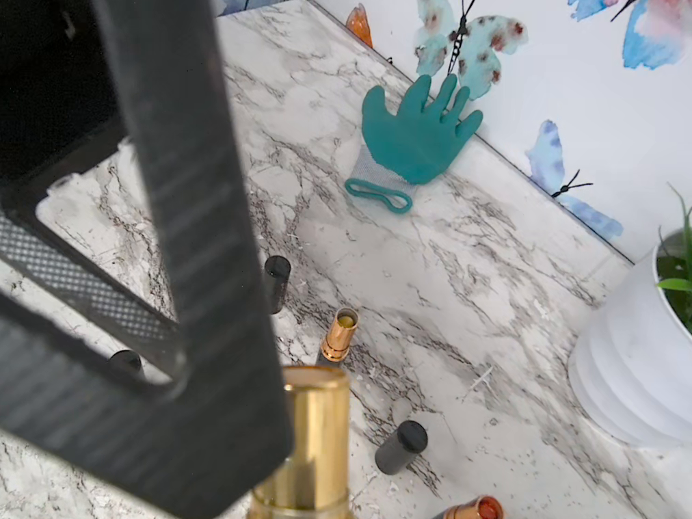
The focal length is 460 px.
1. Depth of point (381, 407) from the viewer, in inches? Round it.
roughly 13 in
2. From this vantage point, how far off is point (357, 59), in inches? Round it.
roughly 24 in
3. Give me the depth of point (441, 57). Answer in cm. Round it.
roughly 62 cm
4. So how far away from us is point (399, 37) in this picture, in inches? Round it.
roughly 25 in
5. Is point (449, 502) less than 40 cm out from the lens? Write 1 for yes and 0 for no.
1
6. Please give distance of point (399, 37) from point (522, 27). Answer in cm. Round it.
roughly 16 cm
